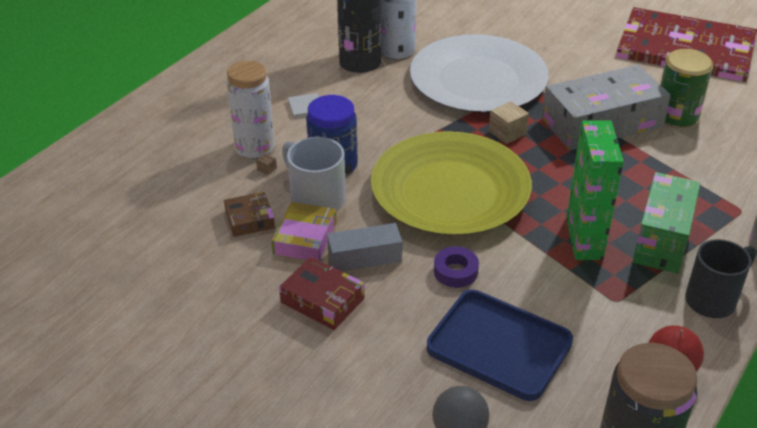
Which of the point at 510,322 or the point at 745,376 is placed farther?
the point at 745,376

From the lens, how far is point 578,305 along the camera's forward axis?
1316 millimetres

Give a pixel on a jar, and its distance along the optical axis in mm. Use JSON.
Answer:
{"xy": [250, 109], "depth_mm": 1488}

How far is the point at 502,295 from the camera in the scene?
1330 mm

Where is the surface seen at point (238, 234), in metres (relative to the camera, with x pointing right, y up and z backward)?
(-0.203, -0.030, -1.420)

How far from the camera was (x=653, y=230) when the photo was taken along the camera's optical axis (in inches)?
52.15

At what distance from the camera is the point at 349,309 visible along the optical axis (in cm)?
129.9

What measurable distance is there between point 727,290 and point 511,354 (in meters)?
0.29

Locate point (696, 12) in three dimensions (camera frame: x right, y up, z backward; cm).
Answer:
(61.5, 39.0, -189.2)

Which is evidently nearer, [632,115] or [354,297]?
[354,297]

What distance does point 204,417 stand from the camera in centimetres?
118.1

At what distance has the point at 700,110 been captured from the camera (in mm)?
1599

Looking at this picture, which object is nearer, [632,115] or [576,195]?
[576,195]

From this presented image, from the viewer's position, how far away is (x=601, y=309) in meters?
1.31

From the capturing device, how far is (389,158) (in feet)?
4.99

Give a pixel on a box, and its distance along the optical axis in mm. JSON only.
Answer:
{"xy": [594, 189], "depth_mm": 1292}

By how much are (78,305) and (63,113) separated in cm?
170.1

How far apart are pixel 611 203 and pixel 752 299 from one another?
0.765 feet

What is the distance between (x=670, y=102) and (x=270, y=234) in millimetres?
683
